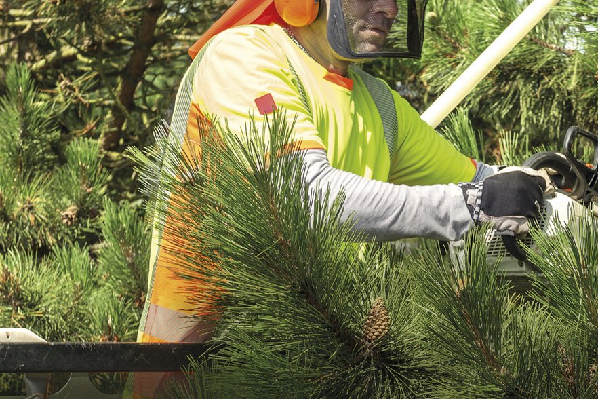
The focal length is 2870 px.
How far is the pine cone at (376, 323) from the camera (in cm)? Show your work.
Endpoints: (384, 300), (365, 340)
Real size ≈ 6.5 cm
Size in pixels = √((384 − 365)² + (340 − 300)²) = 44 px
Depth = focal length × real size ÷ size in pixels = 2870 × 6.5 ÷ 44 = 424.0 cm
